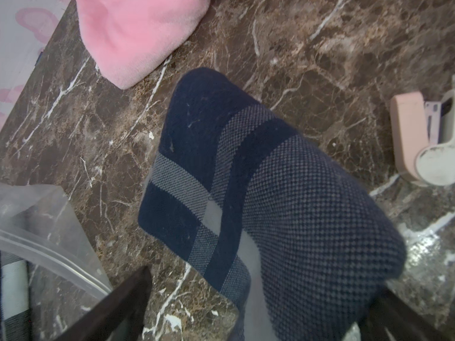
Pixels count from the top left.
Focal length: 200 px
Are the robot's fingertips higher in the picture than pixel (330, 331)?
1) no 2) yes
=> 2)
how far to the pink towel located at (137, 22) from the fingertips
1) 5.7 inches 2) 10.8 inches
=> 2)
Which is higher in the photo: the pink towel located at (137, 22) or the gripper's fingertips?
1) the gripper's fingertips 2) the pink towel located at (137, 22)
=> 2)
